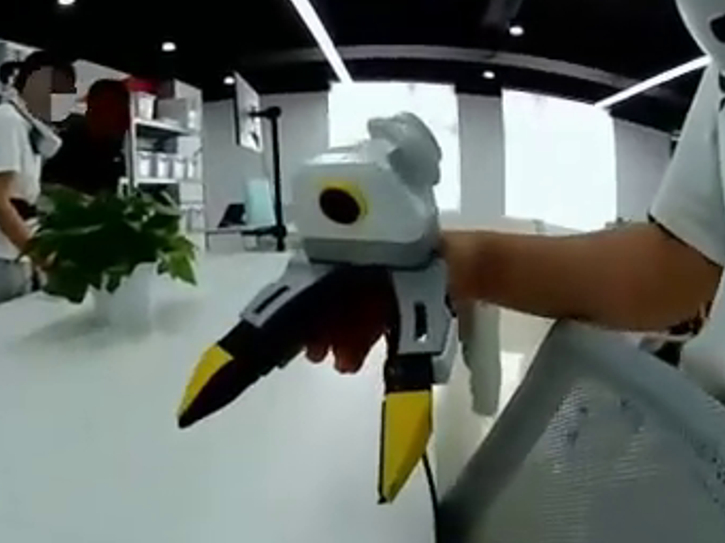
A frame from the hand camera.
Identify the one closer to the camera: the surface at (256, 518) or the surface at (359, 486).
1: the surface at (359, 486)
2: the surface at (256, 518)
2
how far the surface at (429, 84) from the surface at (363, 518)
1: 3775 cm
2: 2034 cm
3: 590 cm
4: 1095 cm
3
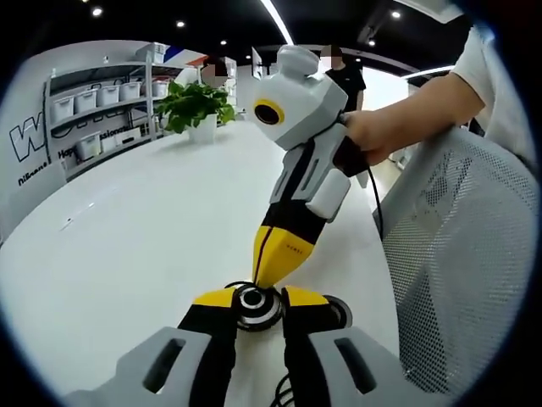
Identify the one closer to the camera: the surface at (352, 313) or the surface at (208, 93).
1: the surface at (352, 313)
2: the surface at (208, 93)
1
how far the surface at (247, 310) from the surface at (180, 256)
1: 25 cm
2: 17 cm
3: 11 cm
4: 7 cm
3
